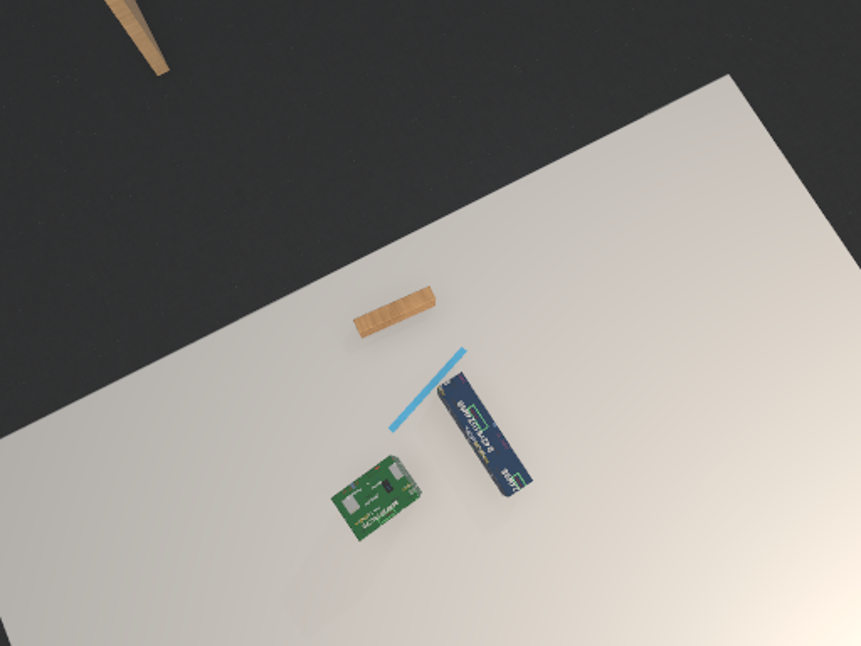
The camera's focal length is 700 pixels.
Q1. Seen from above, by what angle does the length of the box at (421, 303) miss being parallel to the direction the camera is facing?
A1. 66°

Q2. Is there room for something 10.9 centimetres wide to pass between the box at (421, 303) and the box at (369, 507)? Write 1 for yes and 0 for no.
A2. 1

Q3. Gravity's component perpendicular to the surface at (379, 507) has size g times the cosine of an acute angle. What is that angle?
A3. 0°

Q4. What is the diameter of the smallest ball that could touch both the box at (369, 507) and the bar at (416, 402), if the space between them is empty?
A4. 3.6 centimetres

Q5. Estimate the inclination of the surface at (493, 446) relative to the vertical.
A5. 90°

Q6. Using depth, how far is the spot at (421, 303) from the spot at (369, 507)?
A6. 32.9 centimetres

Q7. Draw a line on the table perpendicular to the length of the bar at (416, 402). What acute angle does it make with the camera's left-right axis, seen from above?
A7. 43°

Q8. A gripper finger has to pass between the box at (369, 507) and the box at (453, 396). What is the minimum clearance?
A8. 9.8 centimetres

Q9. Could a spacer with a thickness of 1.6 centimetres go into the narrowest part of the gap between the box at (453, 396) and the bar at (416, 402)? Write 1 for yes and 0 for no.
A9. 0

